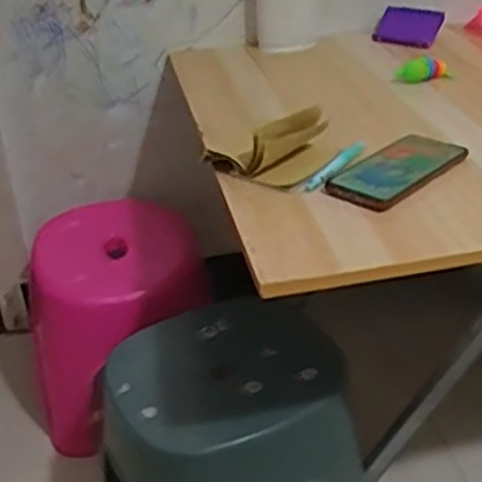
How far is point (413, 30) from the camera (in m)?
1.19
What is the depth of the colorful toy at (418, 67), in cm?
102.7
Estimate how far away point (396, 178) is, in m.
0.78
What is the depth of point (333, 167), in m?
0.79
